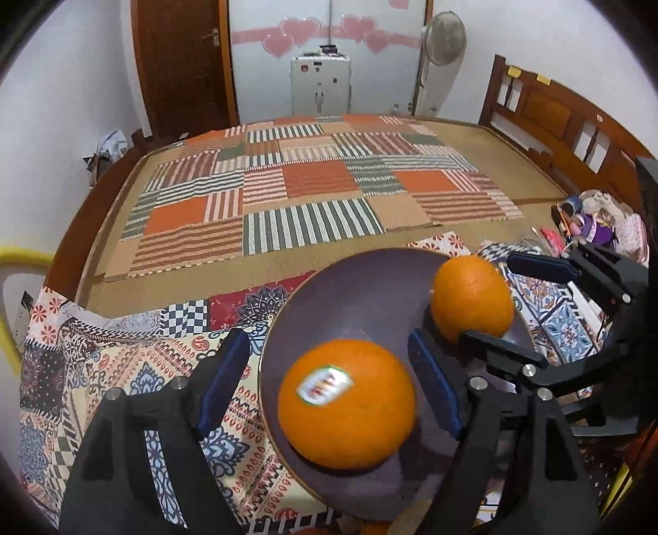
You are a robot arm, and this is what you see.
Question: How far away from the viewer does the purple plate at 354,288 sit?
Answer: 18.0 cm

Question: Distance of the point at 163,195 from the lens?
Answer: 61.3 cm

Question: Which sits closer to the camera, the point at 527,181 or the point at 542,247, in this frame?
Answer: the point at 542,247

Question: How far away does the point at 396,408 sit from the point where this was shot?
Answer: 9.3 cm

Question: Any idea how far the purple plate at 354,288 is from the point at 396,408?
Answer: 9.8 cm

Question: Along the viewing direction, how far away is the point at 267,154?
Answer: 74.4 cm

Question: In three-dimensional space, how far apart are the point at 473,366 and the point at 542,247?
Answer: 62.3 cm

